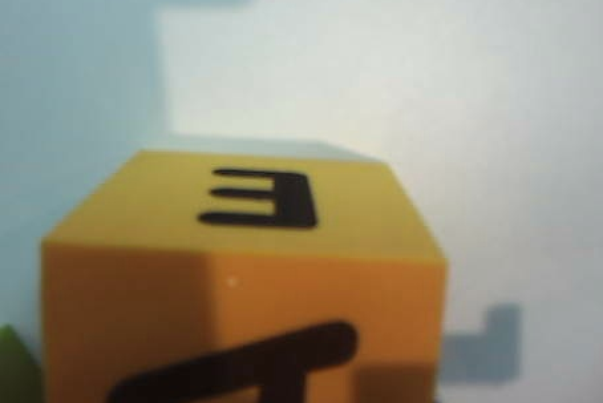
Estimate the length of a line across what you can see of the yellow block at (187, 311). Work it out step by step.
Real size ~ 4.3 cm
Endpoints: (43, 311), (441, 311)
Size in the image = 441 - 43 = 398 px
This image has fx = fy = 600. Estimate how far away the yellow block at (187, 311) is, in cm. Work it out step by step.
Depth = focal length * real size / size in the image = 600 * 4.3 / 398 = 6.5 cm
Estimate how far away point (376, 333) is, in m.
0.07
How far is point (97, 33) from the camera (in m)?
0.11
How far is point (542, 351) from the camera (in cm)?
13.1
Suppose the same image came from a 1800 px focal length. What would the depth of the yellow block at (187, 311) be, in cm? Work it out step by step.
Depth = focal length * real size / size in the image = 1800 * 4.3 / 398 = 19.4 cm
